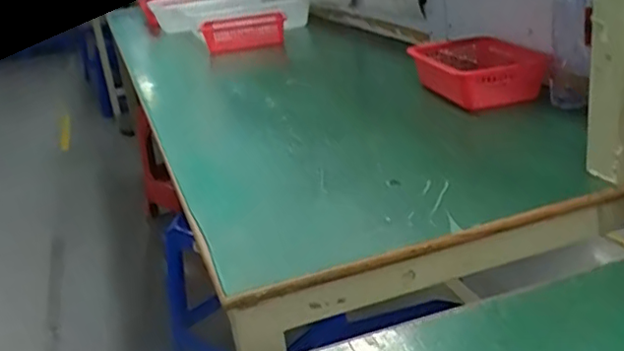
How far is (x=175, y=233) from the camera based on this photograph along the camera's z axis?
4.275 ft

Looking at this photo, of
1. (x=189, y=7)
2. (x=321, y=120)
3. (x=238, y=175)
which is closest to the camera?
(x=238, y=175)

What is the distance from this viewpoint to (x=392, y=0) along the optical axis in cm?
139.3

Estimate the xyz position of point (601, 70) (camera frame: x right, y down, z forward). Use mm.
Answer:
(277, -100, 603)

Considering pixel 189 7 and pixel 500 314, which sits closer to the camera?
pixel 500 314

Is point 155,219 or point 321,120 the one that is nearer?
point 321,120

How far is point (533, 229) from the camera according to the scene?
0.609m

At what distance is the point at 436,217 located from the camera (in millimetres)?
611

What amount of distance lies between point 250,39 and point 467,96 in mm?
837

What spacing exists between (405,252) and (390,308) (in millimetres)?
62

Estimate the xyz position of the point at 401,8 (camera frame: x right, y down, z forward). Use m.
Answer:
(0.194, -0.363, 1.374)

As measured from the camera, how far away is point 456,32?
4.005ft

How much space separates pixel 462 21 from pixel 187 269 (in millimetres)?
774

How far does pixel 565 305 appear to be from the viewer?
1.501 feet

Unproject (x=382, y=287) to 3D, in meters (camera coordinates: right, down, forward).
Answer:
(0.063, 0.100, 0.565)

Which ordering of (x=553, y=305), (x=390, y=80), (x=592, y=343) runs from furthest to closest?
(x=390, y=80) → (x=553, y=305) → (x=592, y=343)

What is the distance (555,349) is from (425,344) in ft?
0.277

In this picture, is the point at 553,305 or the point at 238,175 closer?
the point at 553,305

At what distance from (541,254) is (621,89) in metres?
0.175

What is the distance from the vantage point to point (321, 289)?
53.5 cm

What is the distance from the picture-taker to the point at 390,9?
1.405 m

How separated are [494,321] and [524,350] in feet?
0.121

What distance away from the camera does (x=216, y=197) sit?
0.685 m
